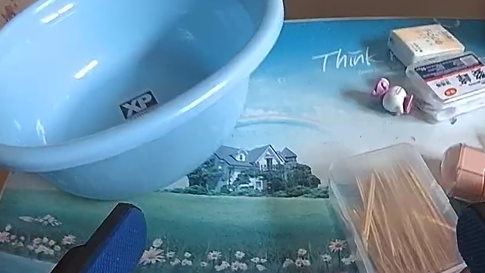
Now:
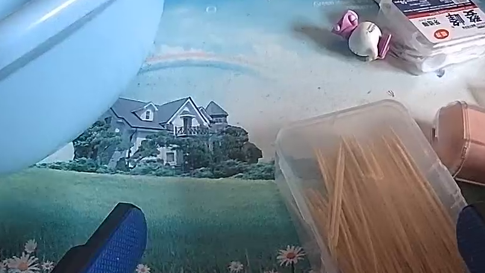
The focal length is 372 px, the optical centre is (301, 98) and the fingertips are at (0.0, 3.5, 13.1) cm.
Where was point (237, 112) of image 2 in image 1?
[303, 154]
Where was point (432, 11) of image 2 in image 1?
[446, 73]
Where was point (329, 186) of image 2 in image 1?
[364, 201]
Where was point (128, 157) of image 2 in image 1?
[229, 185]
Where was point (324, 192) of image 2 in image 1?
[361, 205]
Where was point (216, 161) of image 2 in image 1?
[289, 186]
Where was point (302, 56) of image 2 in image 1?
[349, 113]
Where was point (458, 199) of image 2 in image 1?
[450, 209]
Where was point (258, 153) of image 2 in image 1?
[317, 181]
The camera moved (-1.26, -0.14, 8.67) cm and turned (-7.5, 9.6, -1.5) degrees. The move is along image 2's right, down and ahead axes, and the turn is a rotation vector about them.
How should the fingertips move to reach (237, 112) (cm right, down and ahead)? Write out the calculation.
Same point in image 1: (303, 154)
Lens distortion: small
Corrected for the turn = (303, 154) rotated by (7.5, -9.6, 1.5) degrees = (240, 104)
Shift in y = 104 - 112 = -8 px, too small to triangulate
Depth: about 20.2 cm
Right of the camera = (x - centre x) * depth / focal length = (237 - 301) * 20.2 / 372 = -3.5 cm
Down from the camera = (y - centre y) * depth / focal length = (112 - 98) * 20.2 / 372 = 0.8 cm
Offset = (right, down, depth) - fingertips = (-3.5, 0.8, 20.2) - (0.0, 3.5, 13.1) = (-3.5, -2.7, 7.1) cm
Is that point where the fingertips would close? no
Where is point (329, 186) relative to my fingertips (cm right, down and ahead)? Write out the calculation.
Same point in image 1: (364, 201)
Lens distortion: too large to triangulate
Depth: about 16.8 cm
Right of the camera = (x - centre x) * depth / focal length = (329 - 301) * 16.8 / 372 = 1.3 cm
Down from the camera = (y - centre y) * depth / focal length = (186 - 98) * 16.8 / 372 = 4.0 cm
Offset = (right, down, depth) - fingertips = (1.3, 4.0, 16.8) - (0.0, 3.5, 13.1) = (1.3, 0.5, 3.7) cm
Is that point where the fingertips would close? no
